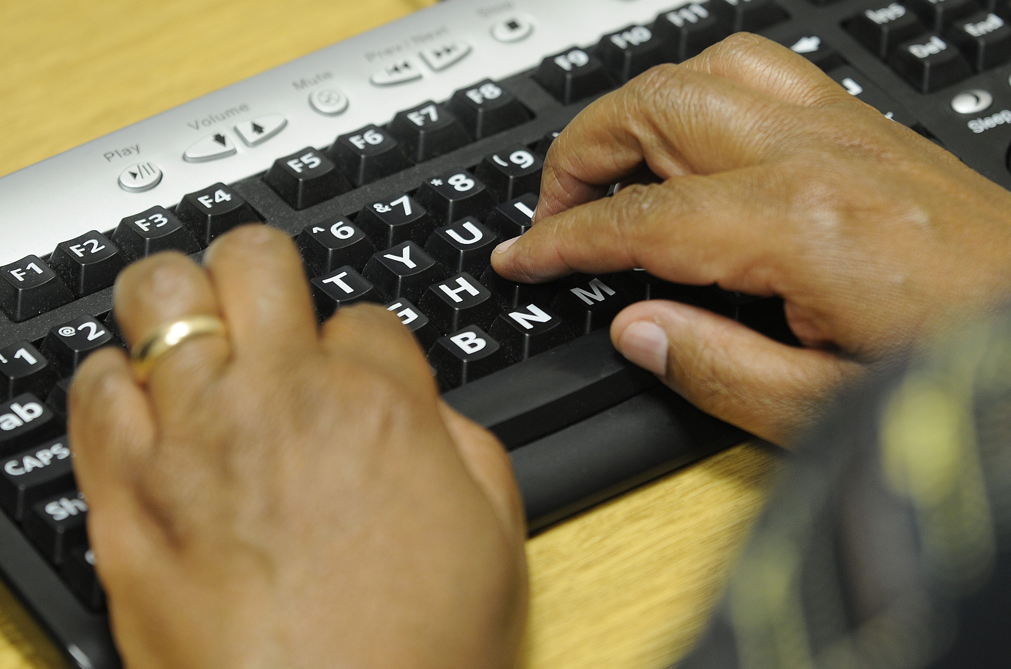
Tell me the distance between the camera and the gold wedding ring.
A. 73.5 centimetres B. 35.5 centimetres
B
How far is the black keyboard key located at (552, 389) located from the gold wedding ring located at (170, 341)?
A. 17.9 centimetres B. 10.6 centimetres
B
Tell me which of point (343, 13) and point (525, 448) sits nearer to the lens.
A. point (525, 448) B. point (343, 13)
A
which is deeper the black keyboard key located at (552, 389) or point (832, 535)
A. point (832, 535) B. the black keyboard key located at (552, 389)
B
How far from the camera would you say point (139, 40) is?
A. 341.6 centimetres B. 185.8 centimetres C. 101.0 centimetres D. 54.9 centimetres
D
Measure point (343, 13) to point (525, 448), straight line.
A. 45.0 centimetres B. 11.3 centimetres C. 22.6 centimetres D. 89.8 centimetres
C
